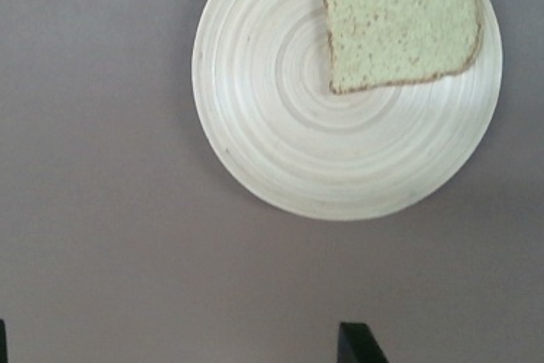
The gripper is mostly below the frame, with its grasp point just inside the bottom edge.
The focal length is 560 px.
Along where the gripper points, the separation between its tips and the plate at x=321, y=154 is 428 millimeters.
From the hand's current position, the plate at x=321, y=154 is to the right.
